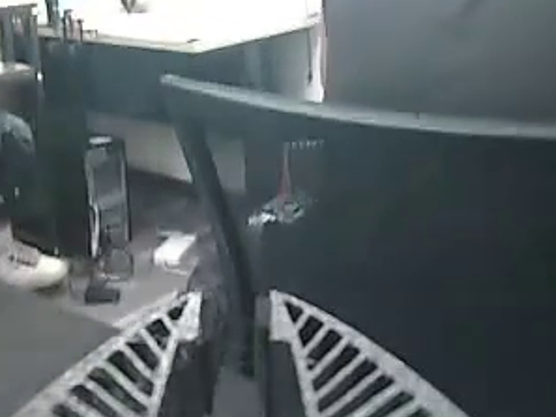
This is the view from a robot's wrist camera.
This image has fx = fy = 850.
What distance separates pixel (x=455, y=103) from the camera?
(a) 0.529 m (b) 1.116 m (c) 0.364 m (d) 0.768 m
(d) 0.768 m

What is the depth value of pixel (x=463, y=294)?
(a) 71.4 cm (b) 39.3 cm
(a) 71.4 cm

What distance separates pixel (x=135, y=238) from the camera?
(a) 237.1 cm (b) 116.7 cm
(a) 237.1 cm

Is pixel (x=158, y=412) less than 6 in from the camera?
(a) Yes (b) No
(a) Yes

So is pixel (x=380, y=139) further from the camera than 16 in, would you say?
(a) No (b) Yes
(b) Yes

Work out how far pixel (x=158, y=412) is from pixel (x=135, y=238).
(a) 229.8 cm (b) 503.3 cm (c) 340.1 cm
(a) 229.8 cm

